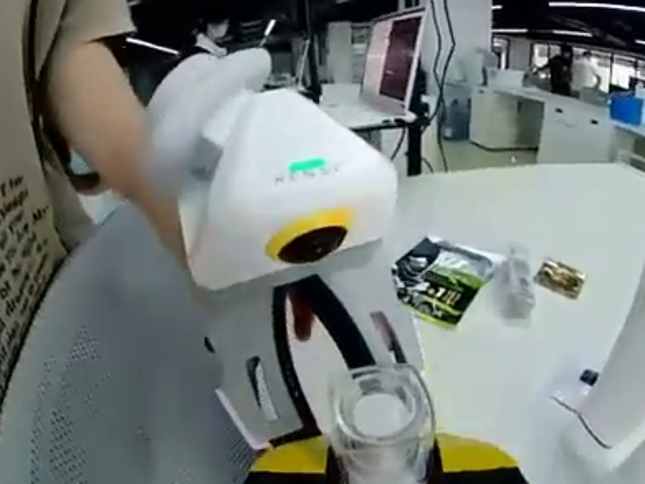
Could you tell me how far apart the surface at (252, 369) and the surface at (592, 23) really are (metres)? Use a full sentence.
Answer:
The distance of the surface at (252, 369) from the surface at (592, 23) is about 5.924 meters.
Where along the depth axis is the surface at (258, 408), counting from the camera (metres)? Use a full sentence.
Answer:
The camera depth at the surface at (258, 408) is 0.127 meters.
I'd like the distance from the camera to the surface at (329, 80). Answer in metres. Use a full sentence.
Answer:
Relative to the camera, the surface at (329, 80) sits at a depth of 4.738 meters.
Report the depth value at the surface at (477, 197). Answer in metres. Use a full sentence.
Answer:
The surface at (477, 197) lies at roughly 0.605 meters from the camera.
